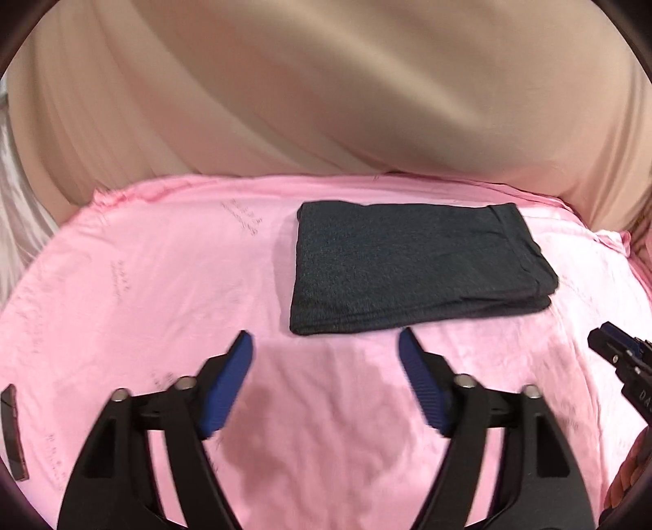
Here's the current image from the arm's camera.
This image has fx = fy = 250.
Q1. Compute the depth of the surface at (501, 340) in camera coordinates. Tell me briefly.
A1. The surface at (501, 340) is at a depth of 21.3 cm.

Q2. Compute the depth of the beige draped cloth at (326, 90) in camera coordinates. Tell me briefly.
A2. The beige draped cloth at (326, 90) is at a depth of 24.7 cm.

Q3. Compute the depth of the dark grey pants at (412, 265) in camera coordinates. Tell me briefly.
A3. The dark grey pants at (412, 265) is at a depth of 23.6 cm.

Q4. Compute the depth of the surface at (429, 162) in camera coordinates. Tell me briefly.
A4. The surface at (429, 162) is at a depth of 33.9 cm.

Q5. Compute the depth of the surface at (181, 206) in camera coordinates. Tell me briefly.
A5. The surface at (181, 206) is at a depth of 38.8 cm.

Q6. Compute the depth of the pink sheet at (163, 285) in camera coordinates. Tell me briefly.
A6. The pink sheet at (163, 285) is at a depth of 26.9 cm.

